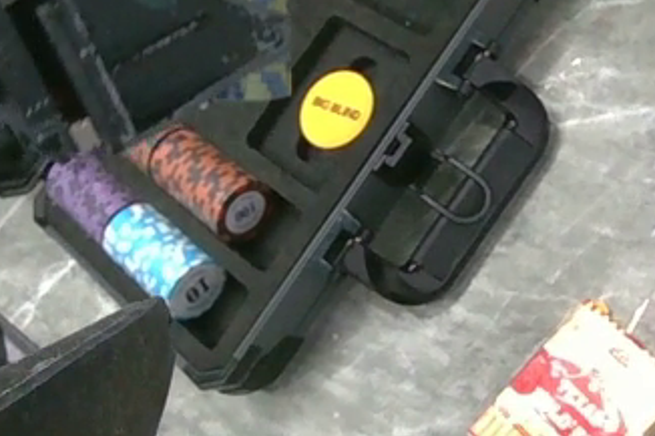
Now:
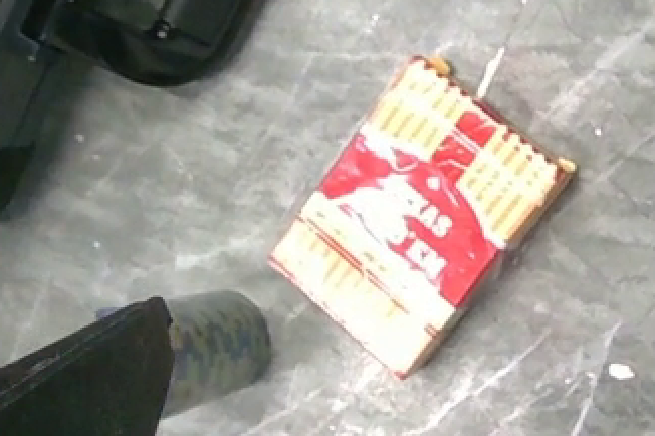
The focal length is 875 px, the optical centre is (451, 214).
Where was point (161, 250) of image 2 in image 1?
[383, 422]
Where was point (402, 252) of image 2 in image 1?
[566, 435]
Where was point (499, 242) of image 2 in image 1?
[637, 433]
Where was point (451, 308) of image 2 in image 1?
out of view
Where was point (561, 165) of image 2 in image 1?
out of view
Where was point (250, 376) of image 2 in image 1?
out of view
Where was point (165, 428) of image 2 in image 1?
out of view
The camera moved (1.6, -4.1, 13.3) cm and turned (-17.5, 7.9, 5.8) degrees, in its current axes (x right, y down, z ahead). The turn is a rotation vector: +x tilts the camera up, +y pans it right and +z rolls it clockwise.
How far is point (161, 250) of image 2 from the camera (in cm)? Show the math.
In image 1: (383, 422)
Lens distortion: small
Corrected for the turn = (383, 422) rotated by (17.5, -7.9, -5.8) degrees = (270, 164)
Disparity in x = 270 − 161 = 109 px
Pixels from centre = 270 − 451 = -181 px
Depth = (focal length × move right − pixels from centre × move ahead) ÷ disparity = (875 × 1.6 − (-181) × 13.3) ÷ 109 = (1400 − (-2407.3)) ÷ 109 = 3807.3 ÷ 109 = 34.9 cm
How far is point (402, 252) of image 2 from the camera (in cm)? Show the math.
In image 1: (566, 435)
Lens distortion: small
Corrected for the turn = (566, 435) rotated by (17.5, -7.9, -5.8) degrees = (450, 156)
Disparity in y = 156 − 252 = -96 px
Pixels from centre = 156 − 214 = -58 px
Depth = (focal length × move down − pixels from centre × move ahead) ÷ disparity = (875 × (-4.1) − (-58) × 13.3) ÷ (-96) = (-3587.5 − (-771.4)) ÷ (-96) = -2816.1 ÷ (-96) = 29.3 cm
